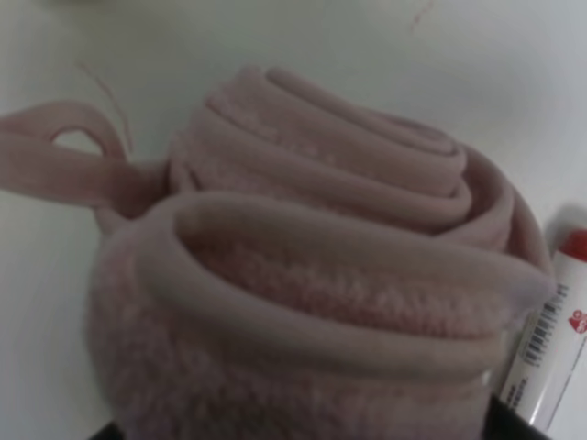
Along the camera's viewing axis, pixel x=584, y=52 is 125 millimetres out.
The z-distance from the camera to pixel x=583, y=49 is 125 millimetres.
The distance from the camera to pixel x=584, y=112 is 127 millimetres.
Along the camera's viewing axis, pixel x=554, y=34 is 125 millimetres out.
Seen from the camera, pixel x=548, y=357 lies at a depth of 101 millimetres.
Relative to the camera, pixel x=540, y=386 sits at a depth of 103 millimetres.
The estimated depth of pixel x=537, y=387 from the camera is 104 millimetres.
